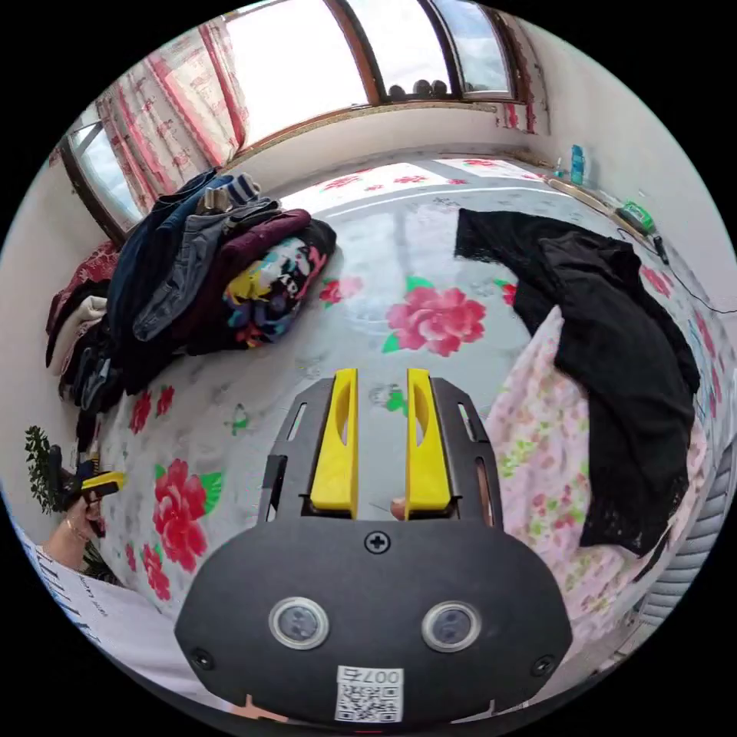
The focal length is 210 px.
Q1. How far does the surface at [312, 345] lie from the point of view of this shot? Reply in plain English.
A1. The estimated depth of the surface at [312, 345] from the camera is 0.331 m.

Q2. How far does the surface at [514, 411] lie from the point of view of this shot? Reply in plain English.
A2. The estimated depth of the surface at [514, 411] from the camera is 0.211 m.

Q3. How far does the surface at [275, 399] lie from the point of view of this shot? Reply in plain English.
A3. The estimated depth of the surface at [275, 399] from the camera is 0.299 m.

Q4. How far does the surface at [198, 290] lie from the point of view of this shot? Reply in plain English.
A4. The estimated depth of the surface at [198, 290] from the camera is 0.270 m.

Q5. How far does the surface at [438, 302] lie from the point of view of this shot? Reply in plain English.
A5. The estimated depth of the surface at [438, 302] from the camera is 0.318 m.

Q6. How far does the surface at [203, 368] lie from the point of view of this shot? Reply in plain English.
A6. The estimated depth of the surface at [203, 368] from the camera is 0.386 m.

